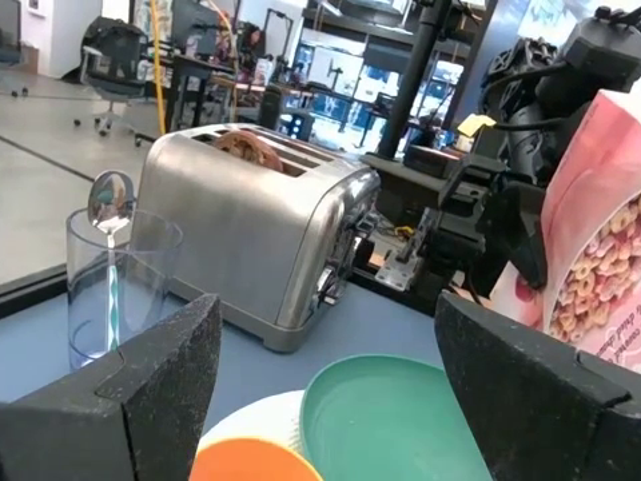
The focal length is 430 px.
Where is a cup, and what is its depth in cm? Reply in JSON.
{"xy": [142, 259], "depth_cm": 31.7}
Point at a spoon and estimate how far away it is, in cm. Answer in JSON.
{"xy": [110, 201], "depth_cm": 33.9}
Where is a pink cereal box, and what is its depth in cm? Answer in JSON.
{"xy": [622, 302], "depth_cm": 22.7}
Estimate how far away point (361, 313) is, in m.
0.624
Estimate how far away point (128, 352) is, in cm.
7.3
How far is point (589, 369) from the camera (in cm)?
6.7
